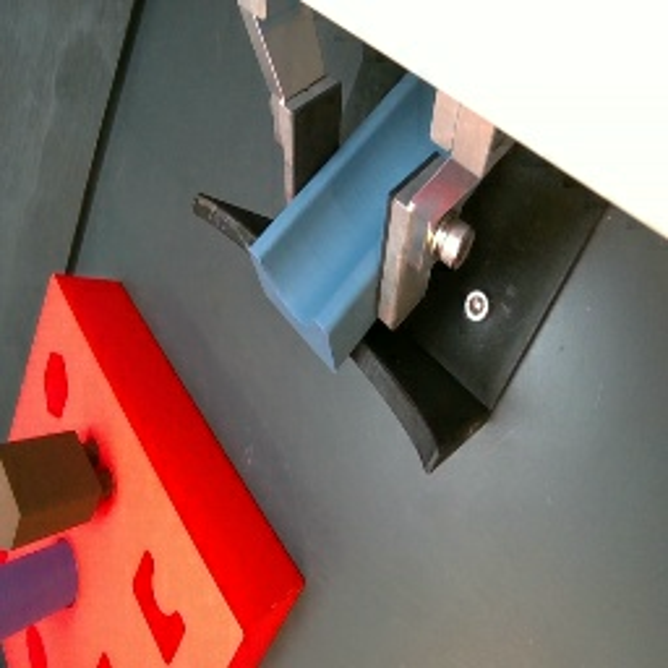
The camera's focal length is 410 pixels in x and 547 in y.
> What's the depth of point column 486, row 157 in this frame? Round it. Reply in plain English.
I'd say 0.10 m.
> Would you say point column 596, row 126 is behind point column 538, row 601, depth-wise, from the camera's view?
No.
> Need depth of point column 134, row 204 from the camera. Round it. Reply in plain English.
0.32 m from the camera.
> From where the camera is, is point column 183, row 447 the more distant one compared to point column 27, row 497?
Yes.
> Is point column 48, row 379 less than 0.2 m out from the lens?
No.
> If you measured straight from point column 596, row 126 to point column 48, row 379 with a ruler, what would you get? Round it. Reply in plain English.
Somewhere around 0.34 m.
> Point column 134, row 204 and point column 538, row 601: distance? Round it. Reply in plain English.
approx 0.32 m
